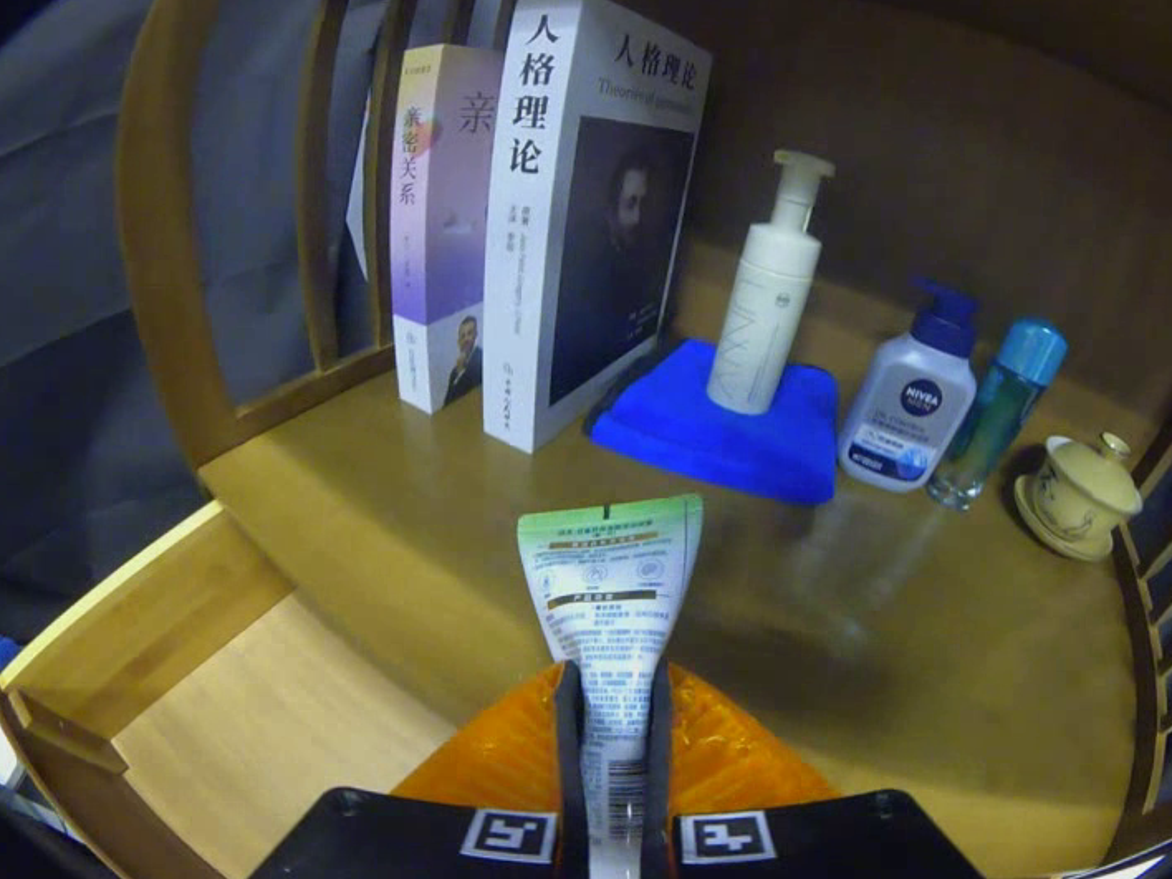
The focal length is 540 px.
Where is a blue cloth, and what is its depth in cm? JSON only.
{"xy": [767, 454], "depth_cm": 27.5}
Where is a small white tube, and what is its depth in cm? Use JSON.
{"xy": [605, 553], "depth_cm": 15.6}
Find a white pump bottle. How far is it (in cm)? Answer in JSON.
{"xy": [782, 252], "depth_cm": 25.6}
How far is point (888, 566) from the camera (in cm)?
24.4
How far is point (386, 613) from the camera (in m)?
0.193
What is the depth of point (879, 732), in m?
0.167
